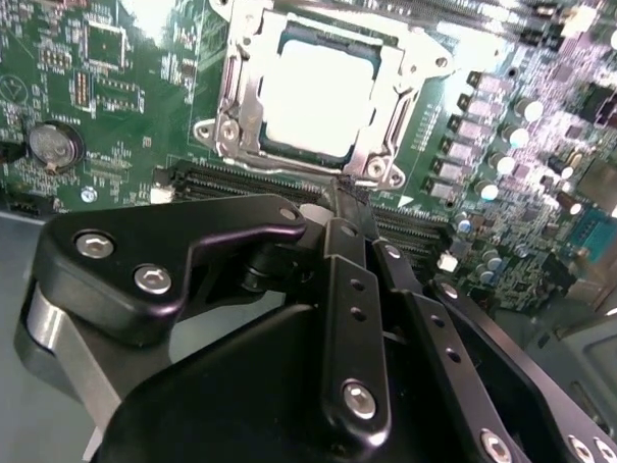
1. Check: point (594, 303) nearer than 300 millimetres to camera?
Yes
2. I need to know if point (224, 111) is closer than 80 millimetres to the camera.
No
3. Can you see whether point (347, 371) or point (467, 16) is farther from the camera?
Point (467, 16)
